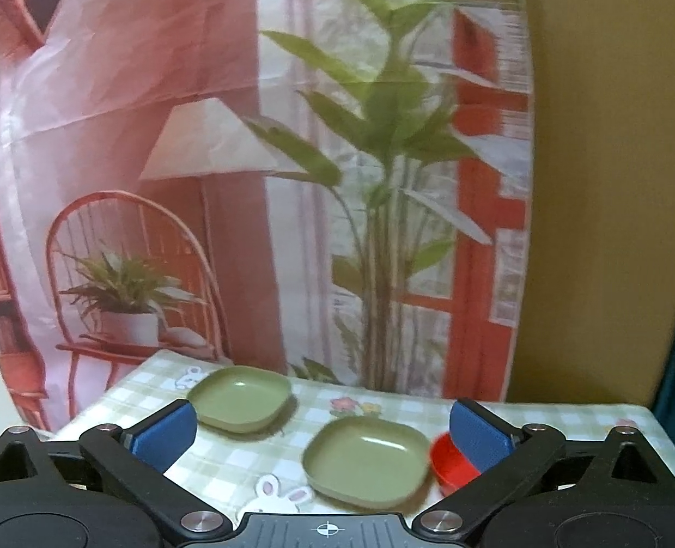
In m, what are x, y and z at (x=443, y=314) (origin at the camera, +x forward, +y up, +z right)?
(0.615, -0.060, 0.165)

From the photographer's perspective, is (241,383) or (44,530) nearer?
(44,530)

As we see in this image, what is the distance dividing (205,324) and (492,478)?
720mm

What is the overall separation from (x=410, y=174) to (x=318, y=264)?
0.198 m

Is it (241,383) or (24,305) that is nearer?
(241,383)

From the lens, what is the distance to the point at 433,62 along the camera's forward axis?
1.641 feet

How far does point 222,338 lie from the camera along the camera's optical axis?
0.736 meters

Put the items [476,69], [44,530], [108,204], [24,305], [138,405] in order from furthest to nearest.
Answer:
[24,305] → [108,204] → [138,405] → [476,69] → [44,530]

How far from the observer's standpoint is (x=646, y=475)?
0.060 metres

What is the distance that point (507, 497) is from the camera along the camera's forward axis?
0.059 m

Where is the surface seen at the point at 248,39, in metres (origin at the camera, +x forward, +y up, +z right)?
(0.523, 0.351, -0.128)

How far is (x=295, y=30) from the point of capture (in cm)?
51.2

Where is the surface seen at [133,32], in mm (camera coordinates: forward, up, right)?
(533, 415, -333)

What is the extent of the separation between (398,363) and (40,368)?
2.842 feet

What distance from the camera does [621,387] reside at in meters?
0.566

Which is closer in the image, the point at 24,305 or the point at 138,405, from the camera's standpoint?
the point at 138,405

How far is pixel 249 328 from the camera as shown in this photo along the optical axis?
28.13 inches

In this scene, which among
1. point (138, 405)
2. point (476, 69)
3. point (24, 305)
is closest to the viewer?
point (476, 69)

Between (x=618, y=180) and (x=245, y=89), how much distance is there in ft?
1.892

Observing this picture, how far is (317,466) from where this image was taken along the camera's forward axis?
0.451m

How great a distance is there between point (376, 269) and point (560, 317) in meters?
0.311

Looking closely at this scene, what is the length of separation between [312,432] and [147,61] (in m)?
0.633

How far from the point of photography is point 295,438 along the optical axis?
0.520m
